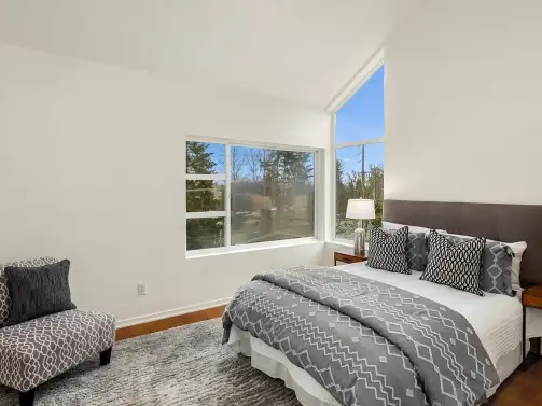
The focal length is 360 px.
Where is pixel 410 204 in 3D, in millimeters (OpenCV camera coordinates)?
(1513, 10, 3863)

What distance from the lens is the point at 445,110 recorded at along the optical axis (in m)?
3.59

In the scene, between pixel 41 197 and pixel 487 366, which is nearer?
pixel 487 366

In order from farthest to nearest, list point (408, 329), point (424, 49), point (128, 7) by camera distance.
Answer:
point (424, 49) → point (128, 7) → point (408, 329)

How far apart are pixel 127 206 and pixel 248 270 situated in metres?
1.62

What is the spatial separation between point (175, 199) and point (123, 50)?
59.8 inches

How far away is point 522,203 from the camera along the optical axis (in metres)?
3.01

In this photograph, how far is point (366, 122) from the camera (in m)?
4.64

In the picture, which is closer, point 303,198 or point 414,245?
point 414,245

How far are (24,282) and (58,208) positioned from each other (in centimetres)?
83

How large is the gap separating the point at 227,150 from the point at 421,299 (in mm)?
2819

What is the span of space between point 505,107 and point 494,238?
1.17 m

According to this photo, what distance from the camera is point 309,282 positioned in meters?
2.75

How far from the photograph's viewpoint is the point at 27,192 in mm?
3122

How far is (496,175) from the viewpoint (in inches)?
125

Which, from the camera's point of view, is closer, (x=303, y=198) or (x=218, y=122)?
(x=218, y=122)

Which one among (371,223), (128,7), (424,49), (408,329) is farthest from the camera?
(371,223)

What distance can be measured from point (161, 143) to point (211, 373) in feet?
7.39

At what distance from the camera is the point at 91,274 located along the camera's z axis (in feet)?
11.3

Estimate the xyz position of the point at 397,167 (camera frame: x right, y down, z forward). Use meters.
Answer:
(1.47, -0.41, 4.12)

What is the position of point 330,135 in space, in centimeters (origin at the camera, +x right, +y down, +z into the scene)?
(86, -98, 513)

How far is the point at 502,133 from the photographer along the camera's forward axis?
10.3ft

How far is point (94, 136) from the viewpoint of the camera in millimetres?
3392
